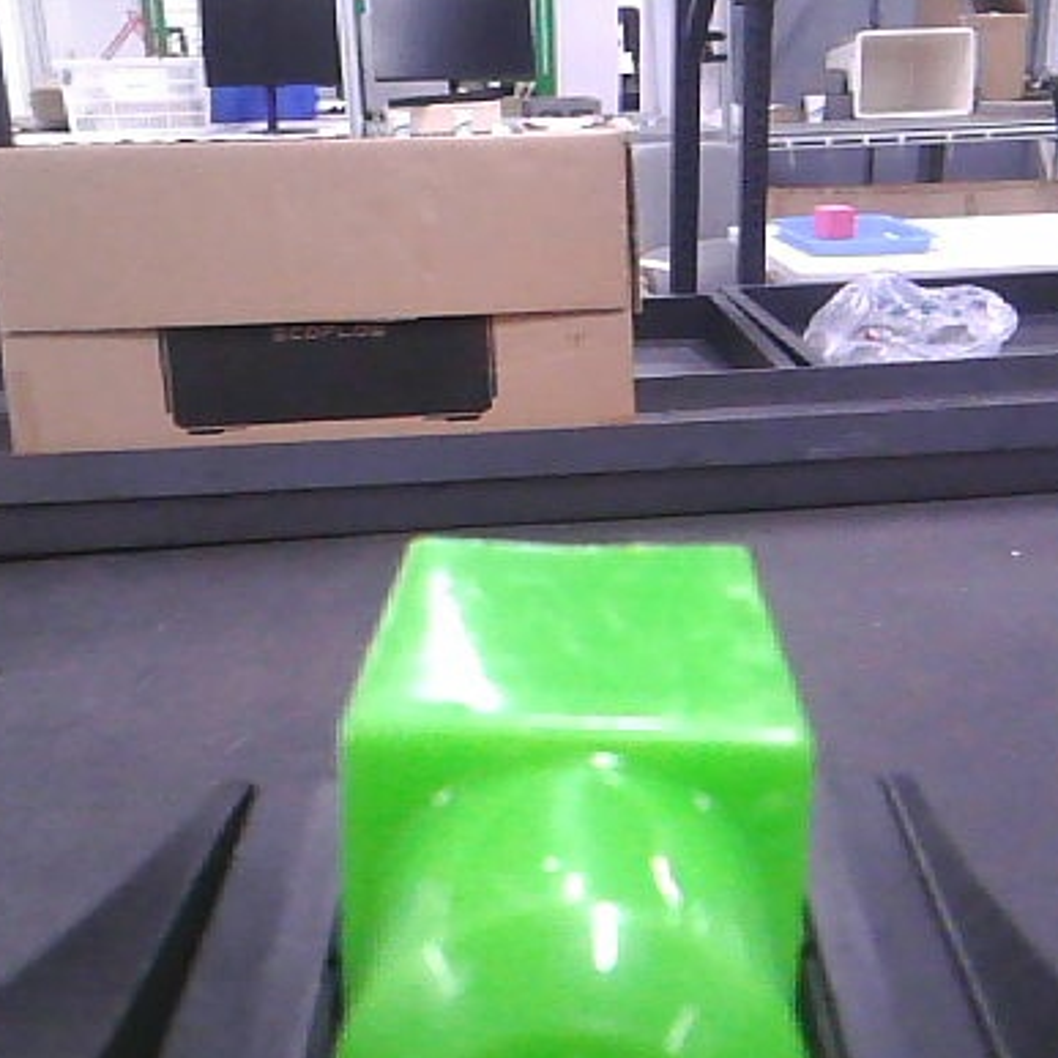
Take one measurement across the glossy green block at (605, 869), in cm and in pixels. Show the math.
Actual span ≈ 3.1 cm
Endpoints: (340, 869), (807, 869)
Span in pixels = 807 - 340 = 467 px
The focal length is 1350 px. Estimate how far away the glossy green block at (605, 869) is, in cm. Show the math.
Distance from the camera = focal length × actual span / span in pixels = 1350 × 3.1 / 467 = 9.0 cm
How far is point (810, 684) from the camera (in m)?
0.779
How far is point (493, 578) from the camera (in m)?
0.110
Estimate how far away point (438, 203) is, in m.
0.966
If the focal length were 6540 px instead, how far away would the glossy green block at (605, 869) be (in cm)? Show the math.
Distance from the camera = focal length × actual span / span in pixels = 6540 × 3.1 / 467 = 43.4 cm
